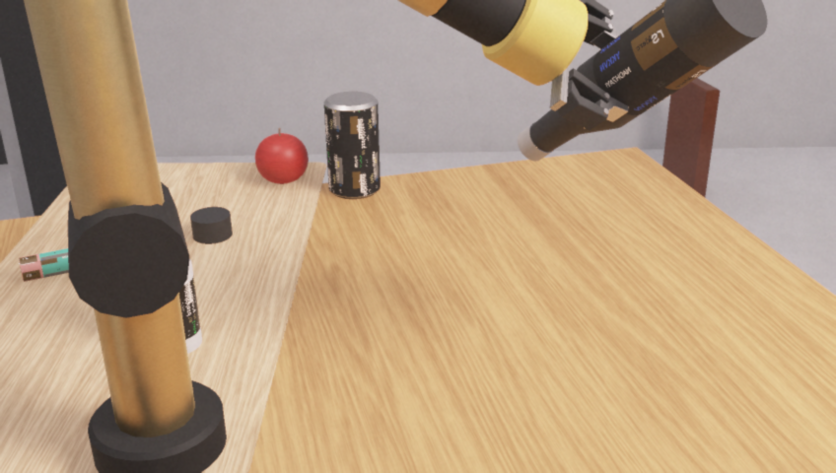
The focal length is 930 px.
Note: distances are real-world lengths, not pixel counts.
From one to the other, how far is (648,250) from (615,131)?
259.4cm

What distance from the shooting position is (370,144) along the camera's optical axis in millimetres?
1140

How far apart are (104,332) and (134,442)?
0.090m

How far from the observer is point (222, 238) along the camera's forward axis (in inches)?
41.73

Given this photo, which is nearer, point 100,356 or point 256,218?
point 100,356

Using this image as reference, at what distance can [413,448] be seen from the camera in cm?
73.8

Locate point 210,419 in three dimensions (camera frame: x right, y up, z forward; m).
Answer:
(-0.159, -0.140, 0.715)

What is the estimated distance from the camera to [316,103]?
3.481 meters

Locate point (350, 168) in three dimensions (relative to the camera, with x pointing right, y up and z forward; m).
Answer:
(-0.083, 0.083, 1.144)

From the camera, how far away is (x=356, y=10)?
332.7cm

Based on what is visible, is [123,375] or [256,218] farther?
[256,218]

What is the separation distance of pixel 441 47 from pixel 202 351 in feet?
8.748

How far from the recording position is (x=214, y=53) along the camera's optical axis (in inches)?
133.49

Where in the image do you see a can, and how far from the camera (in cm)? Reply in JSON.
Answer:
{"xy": [352, 144], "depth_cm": 113.0}

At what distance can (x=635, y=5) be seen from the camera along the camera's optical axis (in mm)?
3333

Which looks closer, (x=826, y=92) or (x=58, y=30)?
(x=58, y=30)

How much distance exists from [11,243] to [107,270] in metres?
0.521

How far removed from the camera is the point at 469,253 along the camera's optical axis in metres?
1.033

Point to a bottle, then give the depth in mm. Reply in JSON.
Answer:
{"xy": [655, 62], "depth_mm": 674}
